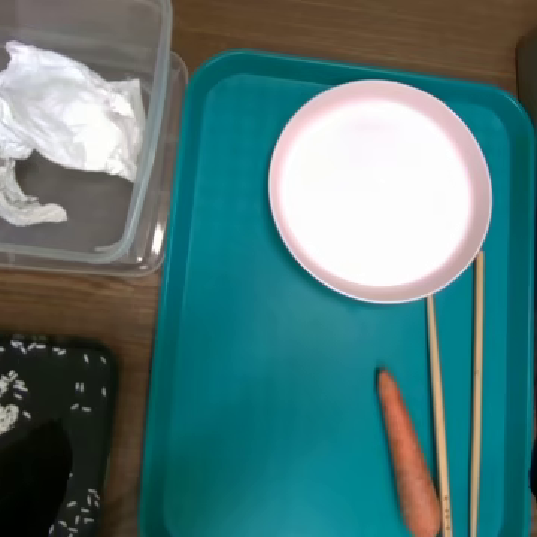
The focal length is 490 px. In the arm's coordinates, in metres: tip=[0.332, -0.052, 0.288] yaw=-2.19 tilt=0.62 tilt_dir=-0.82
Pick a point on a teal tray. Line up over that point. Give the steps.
Teal tray: pixel (266, 464)
Where the gripper would land: (248, 366)
Gap right in the picture ≈ 0.015 m
Gap up in the picture ≈ -0.075 m
Picture right, in the arm's axes = (cos(yaw), sin(yaw)) = (cos(-2.19), sin(-2.19)) = (-0.580, -0.814)
Picture up, in the arm's axes = (-sin(yaw), cos(yaw)) = (0.814, -0.580)
Move = gap right × picture right + gap up × picture up = 0.015 × (-0.580, -0.814) + (-0.075) × (0.814, -0.580) = (-0.070, 0.031) m
New position = tip + move = (0.332, -0.052) + (-0.070, 0.031) = (0.262, -0.021) m
Length of the move = √((-0.070)² + 0.031²) = 0.077 m
Lined up before the move (within 0.02 m)? 0.077 ≥ 0.02, so no
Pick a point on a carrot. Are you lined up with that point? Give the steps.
Carrot: pixel (412, 476)
Where the gripper would land: (248, 366)
Gap right in the picture ≈ 0.123 m
Gap up in the picture ≈ -0.080 m
Picture right, in the arm's axes = (cos(yaw), sin(yaw)) = (cos(-2.19), sin(-2.19)) = (-0.580, -0.814)
Picture up, in the arm's axes = (-sin(yaw), cos(yaw)) = (0.814, -0.580)
Move = gap right × picture right + gap up × picture up = 0.123 × (-0.580, -0.814) + (-0.080) × (0.814, -0.580) = (-0.136, -0.054) m
New position = tip + move = (0.332, -0.052) + (-0.136, -0.054) = (0.196, -0.106) m
Length of the move = √((-0.136)² + (-0.054)²) = 0.146 m
Lined up (within 0.02 m)? 0.146 ≥ 0.02, so no
